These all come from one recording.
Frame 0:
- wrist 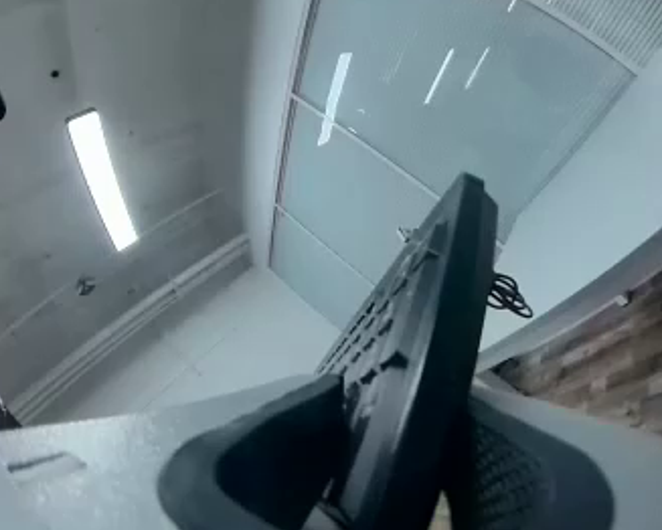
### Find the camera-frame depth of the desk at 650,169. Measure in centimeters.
35.9

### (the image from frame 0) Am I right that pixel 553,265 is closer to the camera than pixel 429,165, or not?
yes

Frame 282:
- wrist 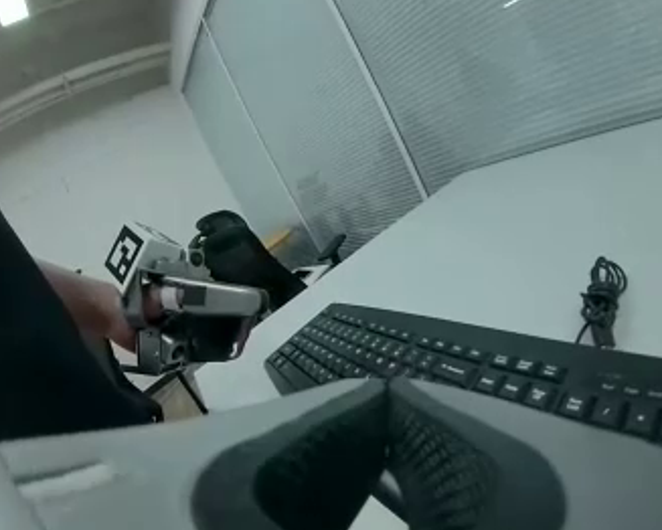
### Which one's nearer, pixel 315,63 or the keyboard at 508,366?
keyboard at 508,366

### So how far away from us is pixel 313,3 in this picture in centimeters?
102.6

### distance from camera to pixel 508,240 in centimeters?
38.9

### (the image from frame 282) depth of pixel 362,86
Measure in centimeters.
109.7

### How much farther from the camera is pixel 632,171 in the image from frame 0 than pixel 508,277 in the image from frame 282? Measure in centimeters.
11.2

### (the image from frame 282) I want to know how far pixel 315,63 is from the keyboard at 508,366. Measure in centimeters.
143.8

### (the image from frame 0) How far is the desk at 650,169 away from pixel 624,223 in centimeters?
13.4

